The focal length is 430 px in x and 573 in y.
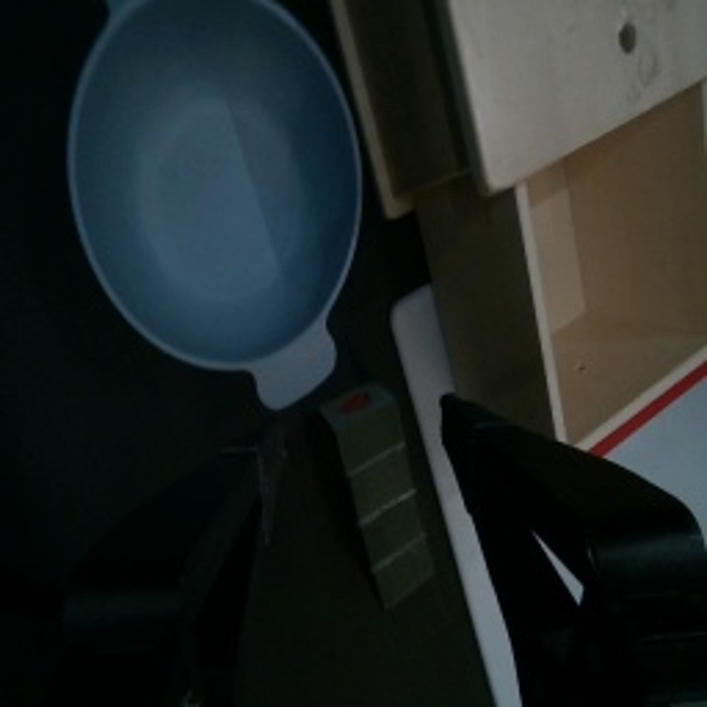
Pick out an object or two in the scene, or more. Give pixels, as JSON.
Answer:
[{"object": "sushi roll", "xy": [379, 492]}, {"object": "blue bowl", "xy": [216, 189]}]

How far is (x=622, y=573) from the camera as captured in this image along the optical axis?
71 mm

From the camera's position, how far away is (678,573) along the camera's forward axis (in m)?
0.072

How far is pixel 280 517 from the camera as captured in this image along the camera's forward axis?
0.832ft

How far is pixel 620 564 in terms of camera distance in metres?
0.071

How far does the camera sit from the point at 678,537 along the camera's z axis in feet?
0.238

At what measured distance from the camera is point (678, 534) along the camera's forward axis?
73 mm

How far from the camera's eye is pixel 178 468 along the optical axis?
233 millimetres
